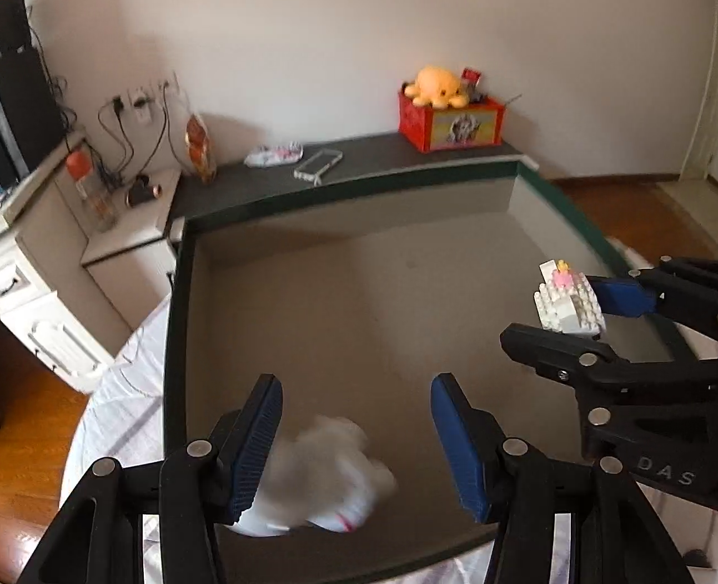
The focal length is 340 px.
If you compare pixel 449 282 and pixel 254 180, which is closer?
pixel 449 282

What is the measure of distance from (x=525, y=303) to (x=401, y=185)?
12.7cm

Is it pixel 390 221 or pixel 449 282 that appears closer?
pixel 449 282

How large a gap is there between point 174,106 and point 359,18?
653 mm

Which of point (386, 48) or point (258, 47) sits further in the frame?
point (386, 48)

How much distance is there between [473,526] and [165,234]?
933 millimetres

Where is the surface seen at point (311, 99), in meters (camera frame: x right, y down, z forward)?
(-0.157, -0.642, 1.008)

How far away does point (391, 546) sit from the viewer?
0.426 ft

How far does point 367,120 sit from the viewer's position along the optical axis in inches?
44.05

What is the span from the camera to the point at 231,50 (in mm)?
803

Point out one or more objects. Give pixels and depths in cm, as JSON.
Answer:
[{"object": "blurred white toy", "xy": [323, 484], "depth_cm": 10.0}, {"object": "box", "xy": [179, 328], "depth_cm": 16.7}]

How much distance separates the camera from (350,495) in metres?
0.098

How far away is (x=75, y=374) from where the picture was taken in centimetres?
82.8

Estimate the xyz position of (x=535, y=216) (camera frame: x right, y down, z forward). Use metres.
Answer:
(0.152, -0.065, 0.262)

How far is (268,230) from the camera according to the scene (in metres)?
0.245

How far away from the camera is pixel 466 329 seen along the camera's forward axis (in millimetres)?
215

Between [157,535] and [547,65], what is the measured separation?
1.738 meters

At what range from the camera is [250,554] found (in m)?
0.123
